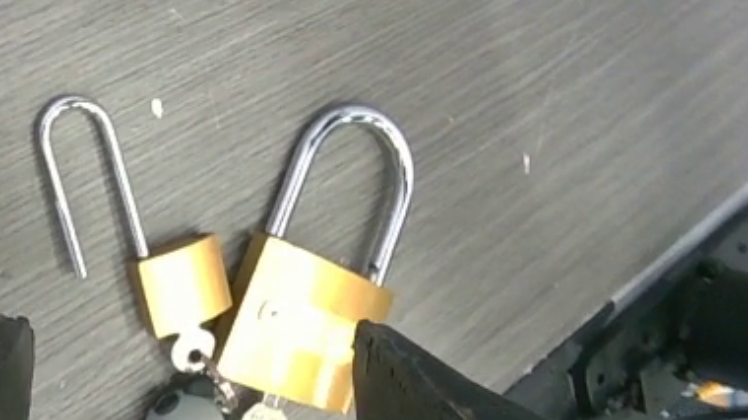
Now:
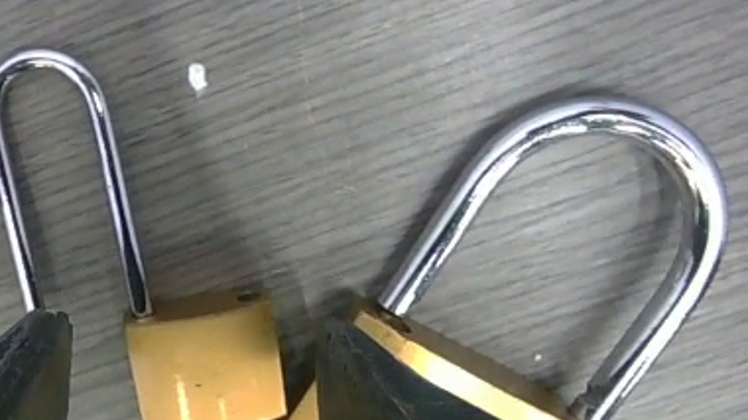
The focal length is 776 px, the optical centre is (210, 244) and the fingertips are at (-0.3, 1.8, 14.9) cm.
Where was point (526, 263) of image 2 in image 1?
[329, 202]
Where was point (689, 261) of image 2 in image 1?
[401, 192]
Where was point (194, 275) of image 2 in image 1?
[163, 230]
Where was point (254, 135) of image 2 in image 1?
[189, 139]
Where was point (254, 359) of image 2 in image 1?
[210, 274]
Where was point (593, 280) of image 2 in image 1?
[361, 209]
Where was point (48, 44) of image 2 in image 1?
[74, 92]
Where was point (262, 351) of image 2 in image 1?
[214, 267]
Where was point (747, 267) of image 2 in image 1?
[422, 193]
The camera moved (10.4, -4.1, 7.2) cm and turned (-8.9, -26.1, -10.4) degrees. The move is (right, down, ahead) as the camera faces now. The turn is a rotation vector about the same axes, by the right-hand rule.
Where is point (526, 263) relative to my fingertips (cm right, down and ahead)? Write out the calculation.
Same point in image 1: (329, 202)
Lens distortion: small
Corrected for the turn = (329, 202) rotated by (8.9, 26.1, 10.4) degrees = (776, 121)
Disparity in x = 776 - 526 = 250 px
Pixels from centre = 776 - 210 = 566 px
Depth = (focal length * move right - pixels from centre * move ahead) / disparity = (776 * 10.4 - 566 * 7.2) / 250 = (8070.4 - 4075.2) / 250 = 3995.2 / 250 = 16.0 cm
Right of the camera = (x - centre x) * depth / focal length = (526 - 210) * 16.0 / 776 = 6.5 cm
Down from the camera = (y - centre y) * depth / focal length = (263 - 244) * 16.0 / 776 = 0.4 cm
From the fingertips = (right, down, depth) - fingertips = (6.5, 0.4, 16.0) - (-0.3, 1.8, 14.9) = (6.8, -1.4, 1.1) cm
Would closing now pinch that exact spot? no
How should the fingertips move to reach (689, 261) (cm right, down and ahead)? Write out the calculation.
Same point in image 1: (401, 192)
Lens distortion: small
Corrected for the turn = (401, 192) rotated by (8.9, 26.1, 10.4) degrees = (891, 121)
Disparity in x = 891 - 689 = 202 px
Pixels from centre = 891 - 210 = 681 px
Depth = (focal length * move right - pixels from centre * move ahead) / disparity = (776 * 10.4 - 681 * 7.2) / 202 = (8070.4 - 4903.2) / 202 = 3167.2 / 202 = 15.7 cm
Right of the camera = (x - centre x) * depth / focal length = (689 - 210) * 15.7 / 776 = 9.7 cm
Down from the camera = (y - centre y) * depth / focal length = (261 - 244) * 15.7 / 776 = 0.3 cm
From the fingertips = (right, down, depth) - fingertips = (9.7, 0.3, 15.7) - (-0.3, 1.8, 14.9) = (10.0, -1.5, 0.8) cm
Would closing now pinch that exact spot? no
